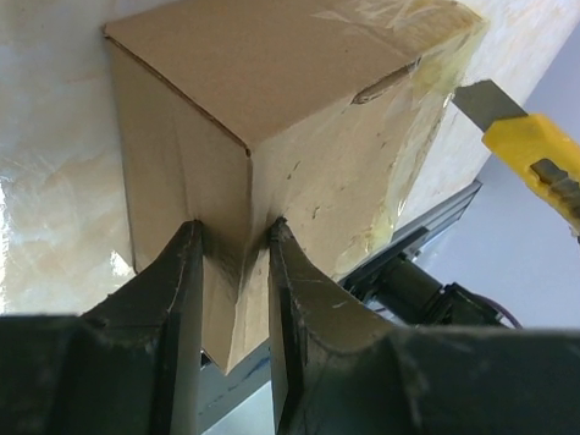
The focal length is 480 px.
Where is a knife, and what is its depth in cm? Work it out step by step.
Location: (539, 155)
Edge pixels: (520, 177), (563, 130)
Size in pixels = √((563 - 520)² + (177 - 130)²) = 64 px
Actual size ≈ 2.0 cm
Distance from the camera = focal length × actual size / size in pixels = 480 × 2.0 / 64 = 15.0 cm
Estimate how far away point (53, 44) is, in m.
0.121
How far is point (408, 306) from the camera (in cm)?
53.0
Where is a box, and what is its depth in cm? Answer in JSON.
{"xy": [288, 75], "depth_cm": 11.8}
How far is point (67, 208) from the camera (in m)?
0.158
